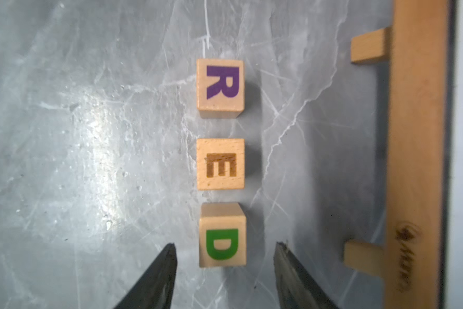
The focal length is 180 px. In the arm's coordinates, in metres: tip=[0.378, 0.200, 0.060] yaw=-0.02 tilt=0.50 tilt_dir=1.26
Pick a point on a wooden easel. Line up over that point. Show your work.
Wooden easel: at (417, 136)
Going straight down, the gripper lands at: (217, 241)
Error right in the image: about 0.103 m
Error up in the image: about 0.059 m
Image right, in the arm's axes = (cos(yaw), sin(yaw)) = (cos(-0.02), sin(-0.02)) = (1.000, -0.020)
Image up, in the arm's axes = (-sin(yaw), cos(yaw)) = (0.020, 1.000)
Move = error right * image right + error up * image up = 0.103 * (1.000, -0.020) + 0.059 * (0.020, 1.000) = (0.104, 0.057) m
New position = tip + move = (0.378, 0.200) + (0.104, 0.057) = (0.482, 0.257) m
Length of the move = sqrt(0.104^2 + 0.057^2) = 0.119 m
Lined up before the move (within 0.02 m)? 0.119 >= 0.02, so no
